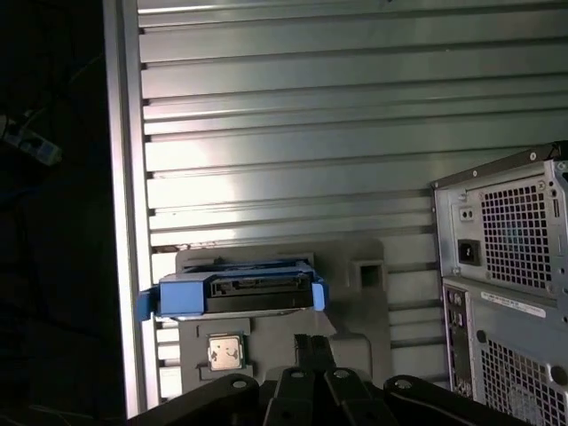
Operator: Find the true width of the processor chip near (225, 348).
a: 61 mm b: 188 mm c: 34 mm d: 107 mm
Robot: c
